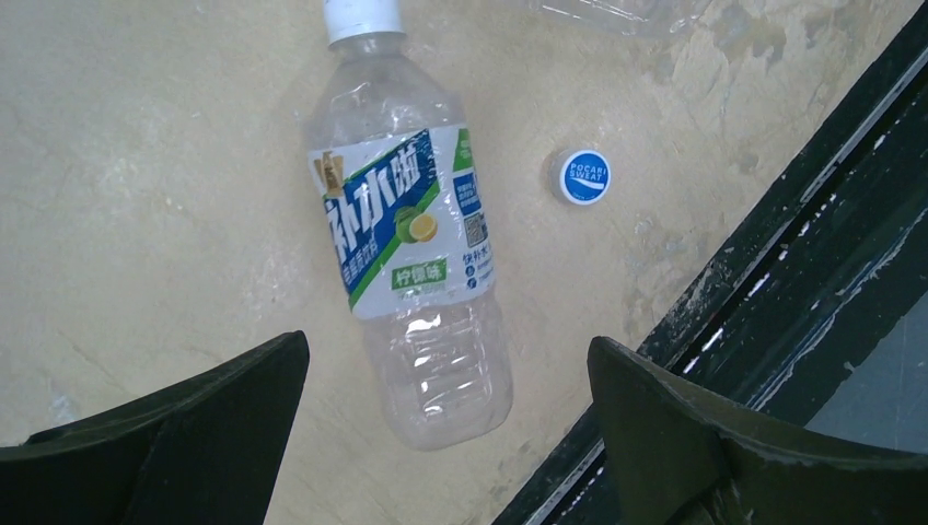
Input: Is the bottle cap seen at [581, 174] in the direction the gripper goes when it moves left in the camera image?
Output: No
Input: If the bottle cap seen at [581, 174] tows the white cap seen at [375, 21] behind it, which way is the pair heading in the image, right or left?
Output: Right
